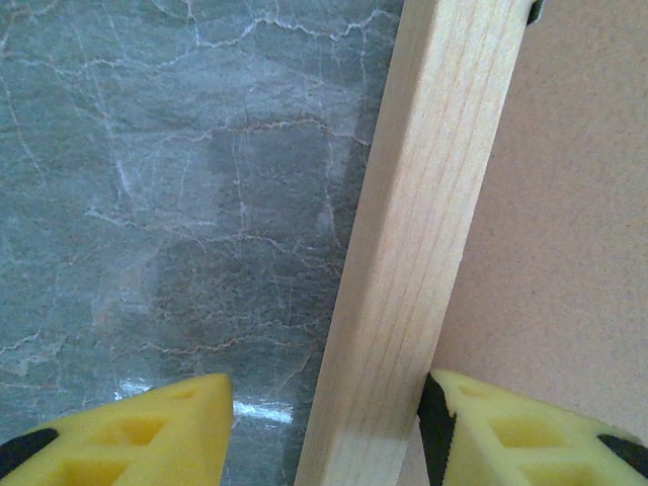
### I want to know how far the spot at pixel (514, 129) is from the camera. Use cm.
Looks like 10.3 centimeters.

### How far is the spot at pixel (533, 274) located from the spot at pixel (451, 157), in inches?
About 2.2 inches, straight-line.

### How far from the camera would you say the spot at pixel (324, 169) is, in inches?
Around 3.9 inches.

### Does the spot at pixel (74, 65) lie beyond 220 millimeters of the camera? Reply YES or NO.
NO

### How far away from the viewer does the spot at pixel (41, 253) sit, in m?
The spot at pixel (41, 253) sits about 0.096 meters away.

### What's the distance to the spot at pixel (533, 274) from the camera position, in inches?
4.4 inches, roughly.

